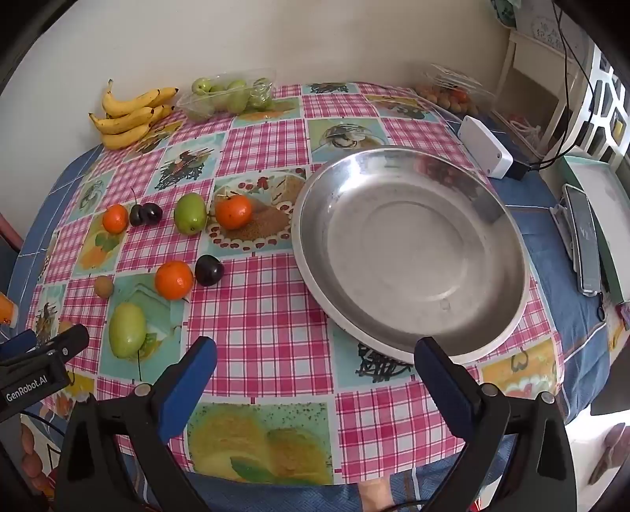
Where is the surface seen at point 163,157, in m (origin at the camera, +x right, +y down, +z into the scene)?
(-0.251, -0.189, 0.314)

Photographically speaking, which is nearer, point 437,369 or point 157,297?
point 437,369

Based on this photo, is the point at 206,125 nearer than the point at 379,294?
No

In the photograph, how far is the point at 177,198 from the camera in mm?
264

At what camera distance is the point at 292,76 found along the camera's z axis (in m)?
0.401

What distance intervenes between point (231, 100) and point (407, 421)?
1.623ft

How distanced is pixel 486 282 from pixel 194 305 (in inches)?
10.98

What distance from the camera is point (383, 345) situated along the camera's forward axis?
0.478 feet

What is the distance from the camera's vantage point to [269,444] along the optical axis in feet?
0.462

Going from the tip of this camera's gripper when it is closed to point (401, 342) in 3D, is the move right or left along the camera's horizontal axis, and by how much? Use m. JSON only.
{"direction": "right", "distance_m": 0.064}

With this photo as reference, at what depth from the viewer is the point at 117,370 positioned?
16.5 centimetres

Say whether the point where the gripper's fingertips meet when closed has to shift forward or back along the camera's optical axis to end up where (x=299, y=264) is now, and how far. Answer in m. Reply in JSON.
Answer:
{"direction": "forward", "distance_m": 0.047}

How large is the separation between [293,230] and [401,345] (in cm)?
11.9

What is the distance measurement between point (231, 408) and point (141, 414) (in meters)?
0.123

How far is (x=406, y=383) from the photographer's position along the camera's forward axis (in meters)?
0.159

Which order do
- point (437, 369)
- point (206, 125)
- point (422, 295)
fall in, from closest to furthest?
point (437, 369) → point (422, 295) → point (206, 125)

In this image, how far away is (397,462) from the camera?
0.421 ft

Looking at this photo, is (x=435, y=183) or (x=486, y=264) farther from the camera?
(x=435, y=183)

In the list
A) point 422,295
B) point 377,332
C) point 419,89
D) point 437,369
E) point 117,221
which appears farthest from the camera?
point 419,89

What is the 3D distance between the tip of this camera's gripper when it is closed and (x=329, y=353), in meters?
0.055

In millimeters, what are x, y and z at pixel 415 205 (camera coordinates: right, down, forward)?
(110, -71, 241)

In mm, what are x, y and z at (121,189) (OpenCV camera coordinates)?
(-321, -136, 291)

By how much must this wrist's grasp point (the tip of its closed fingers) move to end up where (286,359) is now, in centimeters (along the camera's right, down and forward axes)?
(-2.2, 3.1, 4.6)

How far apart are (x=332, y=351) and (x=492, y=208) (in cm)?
22.8

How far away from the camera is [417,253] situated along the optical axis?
0.214 metres

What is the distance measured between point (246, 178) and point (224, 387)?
22.9cm

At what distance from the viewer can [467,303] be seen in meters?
0.188
